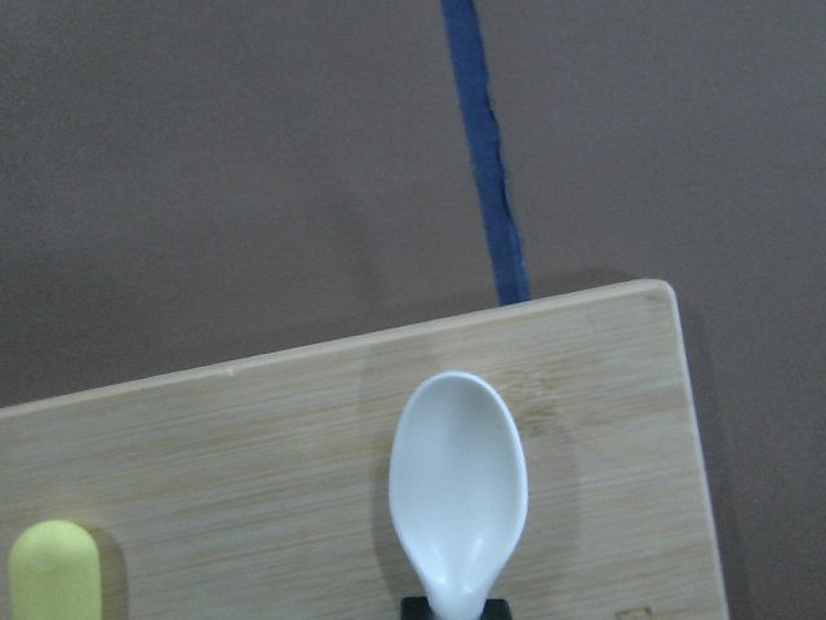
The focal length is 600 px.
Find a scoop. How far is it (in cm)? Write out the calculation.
Pixel: (457, 459)
Endpoints: (389, 496), (527, 496)
Size in pixels = 527 - 389 = 138 px
Real size ~ 3.4 cm
Depth = focal length * real size / size in pixels = 600 * 3.4 / 138 = 14.8 cm
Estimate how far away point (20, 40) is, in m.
0.170
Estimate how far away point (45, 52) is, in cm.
17.0
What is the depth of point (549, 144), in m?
0.173
